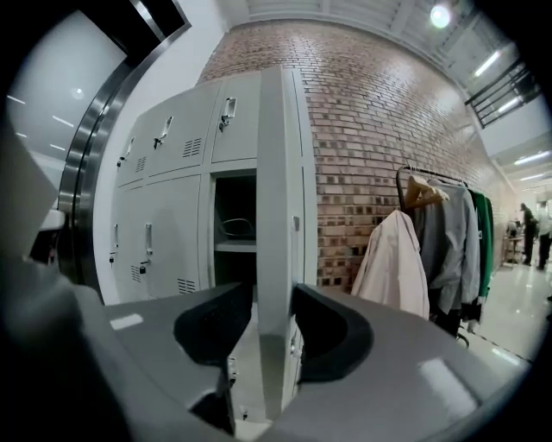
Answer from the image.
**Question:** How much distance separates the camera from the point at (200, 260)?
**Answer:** 304 mm

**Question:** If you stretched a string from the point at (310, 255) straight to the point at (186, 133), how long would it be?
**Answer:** 518 mm

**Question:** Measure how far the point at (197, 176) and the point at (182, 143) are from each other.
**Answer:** 153 mm

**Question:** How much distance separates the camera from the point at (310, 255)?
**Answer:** 271 mm

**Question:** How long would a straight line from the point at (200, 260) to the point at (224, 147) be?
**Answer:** 306 mm

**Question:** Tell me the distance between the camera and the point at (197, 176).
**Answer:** 320 mm

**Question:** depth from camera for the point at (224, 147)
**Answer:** 310 mm

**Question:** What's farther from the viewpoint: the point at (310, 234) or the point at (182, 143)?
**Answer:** the point at (182, 143)

